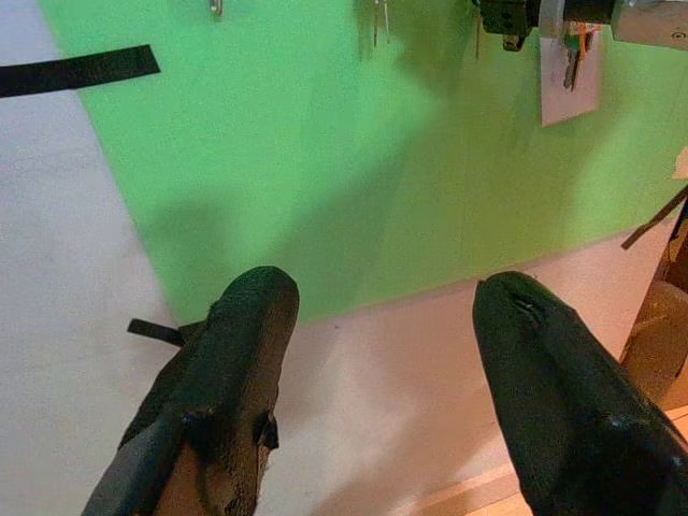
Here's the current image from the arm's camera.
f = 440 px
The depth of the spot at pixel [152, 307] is 14.4 inches.
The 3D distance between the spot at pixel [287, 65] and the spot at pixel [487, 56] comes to 6.3 inches.
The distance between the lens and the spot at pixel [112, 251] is 13.0 inches.
